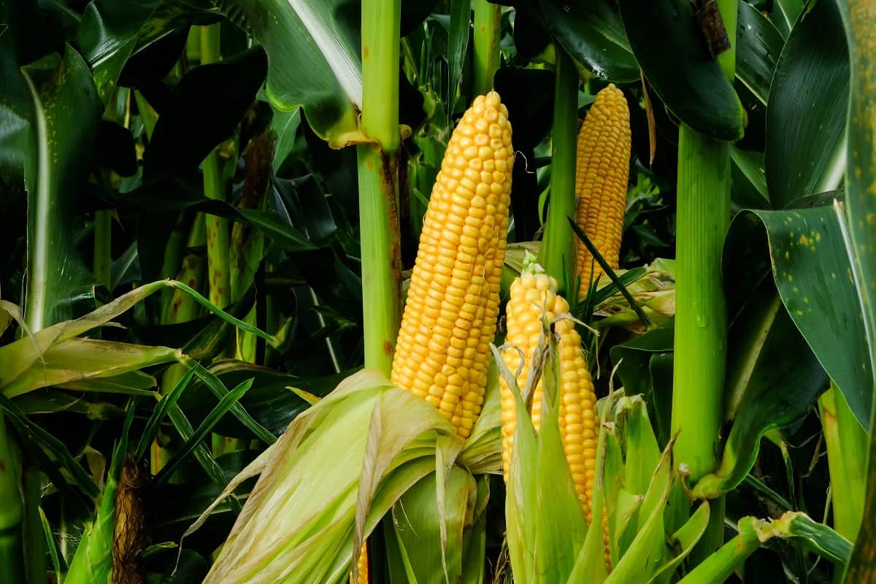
Between the corn cob @ [460, 268] and the dark green leaf @ [813, 289], the object deeper in the scene is the corn cob.
Ranking the green leaf @ [56, 182] and the plant stem @ [701, 301] by depth, the farther comes out as the green leaf.
Edge to edge, the plant stem @ [701, 301] spans 2.4 cm.
For the corn cob @ [460, 268], the width is 4.7 cm.
